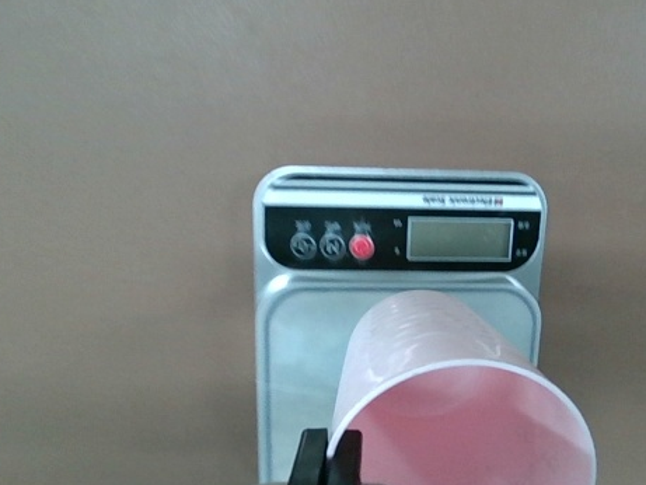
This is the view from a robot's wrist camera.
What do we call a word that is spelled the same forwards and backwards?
A word spelled the same forwards and backwards is called a palindrome.
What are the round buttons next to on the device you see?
The round buttons are next to the rectangular display screen.
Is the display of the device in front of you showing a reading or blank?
Blank
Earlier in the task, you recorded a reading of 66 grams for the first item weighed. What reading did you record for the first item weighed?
The reading recorded for the first item was 66 grams.
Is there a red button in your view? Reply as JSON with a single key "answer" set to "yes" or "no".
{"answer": "yes"}
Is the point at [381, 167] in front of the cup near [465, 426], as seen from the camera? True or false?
false
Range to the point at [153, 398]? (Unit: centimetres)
31.1 centimetres
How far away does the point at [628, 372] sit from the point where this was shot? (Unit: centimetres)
31.1 centimetres
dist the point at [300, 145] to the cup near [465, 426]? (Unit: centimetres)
16.0 centimetres
